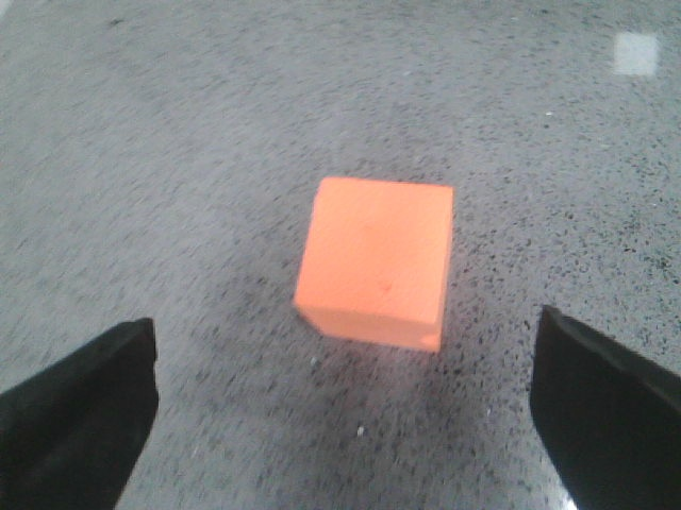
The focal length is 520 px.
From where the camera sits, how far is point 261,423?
10.32 inches

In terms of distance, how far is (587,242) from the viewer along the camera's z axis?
0.265 m

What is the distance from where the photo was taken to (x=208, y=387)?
0.275 m

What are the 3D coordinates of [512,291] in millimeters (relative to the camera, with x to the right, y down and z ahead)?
(86, 30, 263)

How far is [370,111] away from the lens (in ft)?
1.057

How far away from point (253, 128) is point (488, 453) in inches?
9.03

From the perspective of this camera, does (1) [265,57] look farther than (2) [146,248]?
Yes

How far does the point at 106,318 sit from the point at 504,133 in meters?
0.252

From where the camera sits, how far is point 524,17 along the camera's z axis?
0.326 m

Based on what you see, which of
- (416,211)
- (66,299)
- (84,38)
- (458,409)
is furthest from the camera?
(84,38)

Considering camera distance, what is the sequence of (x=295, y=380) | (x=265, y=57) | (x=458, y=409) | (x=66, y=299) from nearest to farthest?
(x=458, y=409), (x=295, y=380), (x=66, y=299), (x=265, y=57)

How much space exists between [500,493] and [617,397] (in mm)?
182

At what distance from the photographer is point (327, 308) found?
0.214 m

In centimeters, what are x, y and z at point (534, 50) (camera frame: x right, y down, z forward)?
(11.6, -10.9, 31.6)

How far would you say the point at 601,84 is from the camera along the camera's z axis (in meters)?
0.297

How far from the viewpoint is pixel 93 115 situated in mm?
369

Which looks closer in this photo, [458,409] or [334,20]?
[458,409]

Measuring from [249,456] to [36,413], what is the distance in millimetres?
210

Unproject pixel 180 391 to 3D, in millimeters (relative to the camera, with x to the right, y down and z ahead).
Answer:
(-85, 84, 276)

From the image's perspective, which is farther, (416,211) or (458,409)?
(458,409)

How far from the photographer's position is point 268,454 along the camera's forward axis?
0.256 metres

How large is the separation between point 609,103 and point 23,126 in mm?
386
